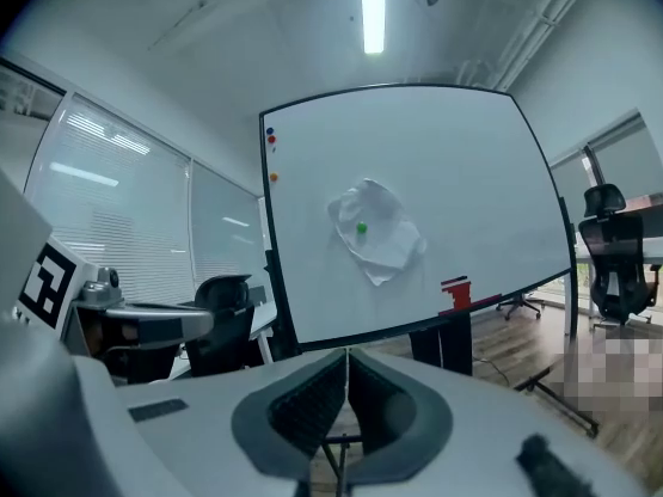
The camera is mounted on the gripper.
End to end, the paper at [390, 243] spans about 29.3 centimetres.
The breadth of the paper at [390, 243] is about 20.0 centimetres.
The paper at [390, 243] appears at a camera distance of 52.0 centimetres.
